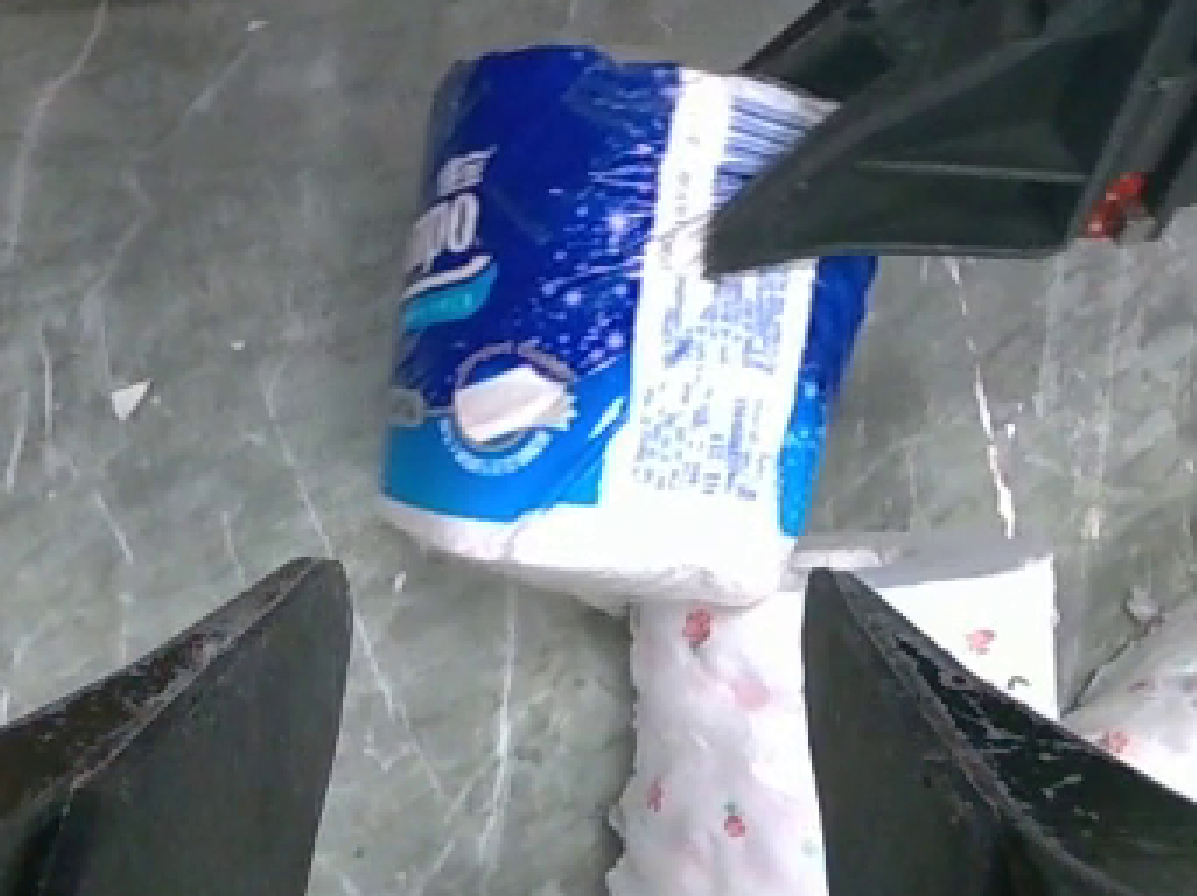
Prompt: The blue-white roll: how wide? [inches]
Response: 3.9 inches

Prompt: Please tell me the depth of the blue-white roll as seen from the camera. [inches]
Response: 11.2 inches

